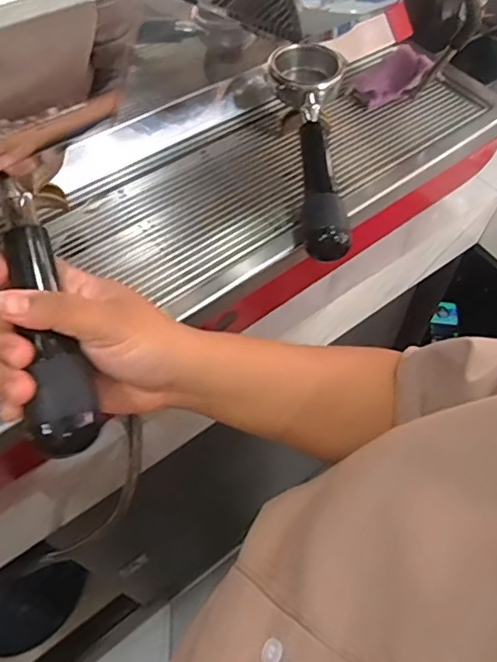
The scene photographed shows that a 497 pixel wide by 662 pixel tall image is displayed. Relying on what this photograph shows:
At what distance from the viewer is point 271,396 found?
38.1cm

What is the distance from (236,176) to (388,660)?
0.393 meters

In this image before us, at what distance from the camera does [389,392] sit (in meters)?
0.405

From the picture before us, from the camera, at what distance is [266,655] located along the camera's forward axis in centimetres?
28.3

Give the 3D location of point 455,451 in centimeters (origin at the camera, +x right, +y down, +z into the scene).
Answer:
(10.5, 6.0, 28.4)

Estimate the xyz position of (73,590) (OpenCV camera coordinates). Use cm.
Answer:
(-32.8, 48.2, 116.6)

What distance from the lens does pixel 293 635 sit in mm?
283

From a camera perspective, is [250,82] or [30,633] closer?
[250,82]

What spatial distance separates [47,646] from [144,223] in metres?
1.021

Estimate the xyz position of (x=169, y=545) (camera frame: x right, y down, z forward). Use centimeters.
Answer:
(-16.1, 43.9, 125.5)

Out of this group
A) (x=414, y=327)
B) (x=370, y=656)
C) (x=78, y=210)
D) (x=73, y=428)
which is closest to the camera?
(x=370, y=656)

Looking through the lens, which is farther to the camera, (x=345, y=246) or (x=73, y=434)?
(x=345, y=246)

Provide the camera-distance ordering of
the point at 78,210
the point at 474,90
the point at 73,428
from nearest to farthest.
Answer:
the point at 73,428
the point at 78,210
the point at 474,90

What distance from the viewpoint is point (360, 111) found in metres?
0.536

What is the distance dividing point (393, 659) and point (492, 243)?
26.76 inches

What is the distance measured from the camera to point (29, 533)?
2.076 feet

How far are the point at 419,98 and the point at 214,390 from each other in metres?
0.393

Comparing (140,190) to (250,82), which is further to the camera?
(250,82)

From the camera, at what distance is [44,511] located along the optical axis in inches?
25.25

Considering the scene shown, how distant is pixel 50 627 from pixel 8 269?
1.039 metres

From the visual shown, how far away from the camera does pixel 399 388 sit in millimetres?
406

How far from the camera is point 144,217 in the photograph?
0.494 m

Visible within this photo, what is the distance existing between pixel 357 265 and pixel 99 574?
2.863 feet
